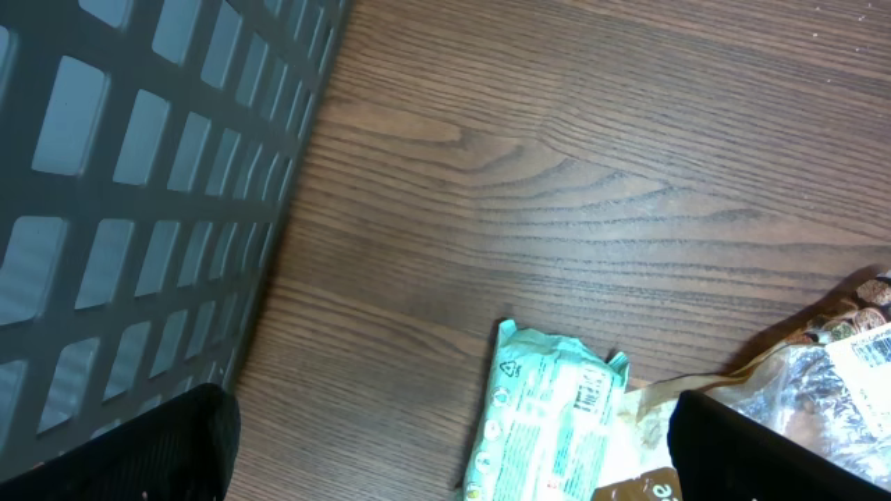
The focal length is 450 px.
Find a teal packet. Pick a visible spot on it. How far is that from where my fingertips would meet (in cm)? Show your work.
Where the fingertips would meet: at (442, 411), depth ≈ 9.5 cm
Teal packet: at (554, 390), depth ≈ 25.7 cm
Forward = object depth - fingertip depth = 25.7 - 9.5 = 16.2 cm
Right of the fingertips ≈ 6.2 cm
Down from the fingertips ≈ 4.5 cm
Straight-line distance = sqrt(forward^2 + right^2 + down^2) = sqrt(16.2^2 + 6.2^2 + 4.5^2) = 17.9 cm
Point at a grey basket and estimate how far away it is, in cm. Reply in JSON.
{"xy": [162, 91], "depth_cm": 13.0}
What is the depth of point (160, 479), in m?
0.07
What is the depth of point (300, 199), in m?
0.29
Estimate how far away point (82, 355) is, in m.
0.13
